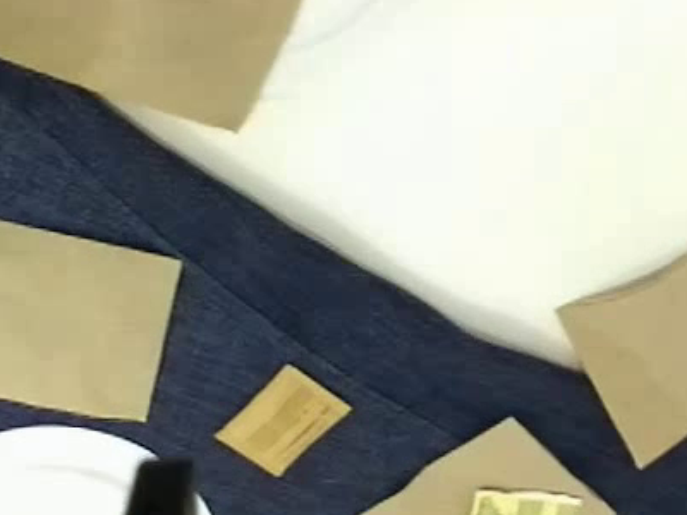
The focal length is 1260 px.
The distance between the lens and the spot at pixel x=26, y=510 is 72.1 cm.
The z-distance from the camera to the spot at pixel x=155, y=60 is 60.8 cm.
Relative to the camera, the spot at pixel x=320, y=490 sits at a depth of 73.5 cm.
